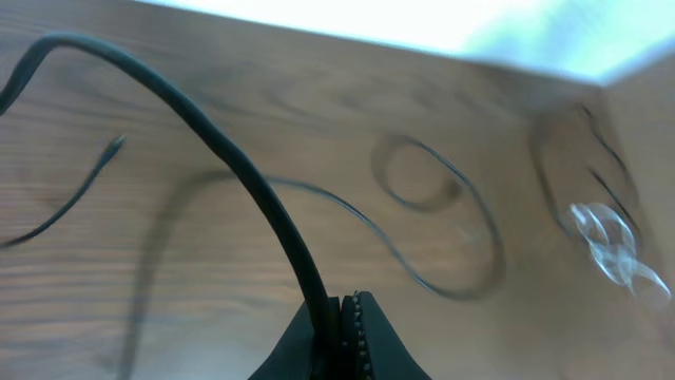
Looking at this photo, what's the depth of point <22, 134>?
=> That's 305 mm.
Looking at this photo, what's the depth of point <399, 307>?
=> That's 420 mm.
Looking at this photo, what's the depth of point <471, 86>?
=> That's 595 mm.
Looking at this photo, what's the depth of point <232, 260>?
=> That's 352 mm.
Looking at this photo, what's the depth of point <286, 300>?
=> That's 365 mm.
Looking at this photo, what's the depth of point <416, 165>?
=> That's 492 mm.
